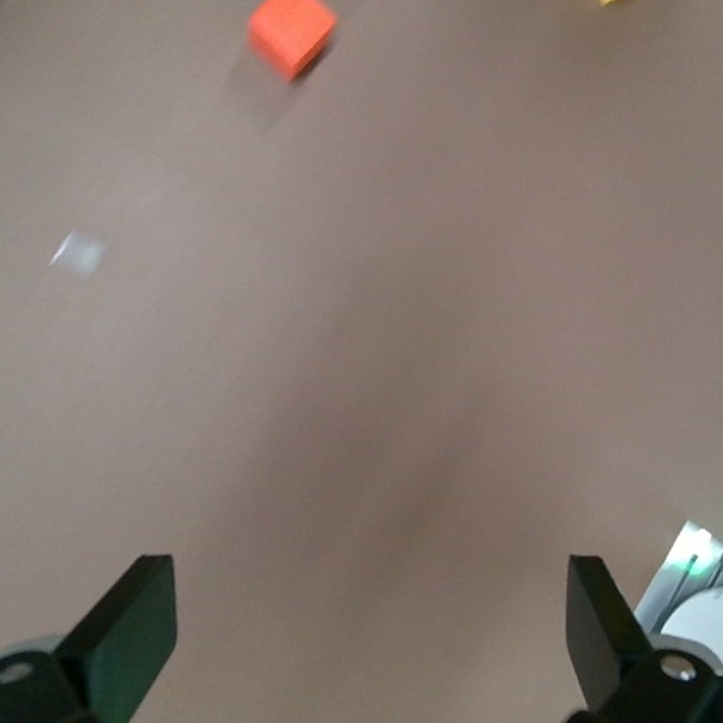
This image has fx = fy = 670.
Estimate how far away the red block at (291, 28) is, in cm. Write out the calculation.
True size ≈ 5.4 cm
Endpoints: (265, 2), (316, 53)
Size in the image = √((316 − 265)² + (53 − 2)²) = 72 px
Depth = focal length × true size ÷ size in the image = 670 × 5.4 ÷ 72 = 50.3 cm
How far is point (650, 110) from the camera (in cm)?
68.2
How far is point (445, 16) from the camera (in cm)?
61.4
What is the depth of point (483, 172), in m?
0.63
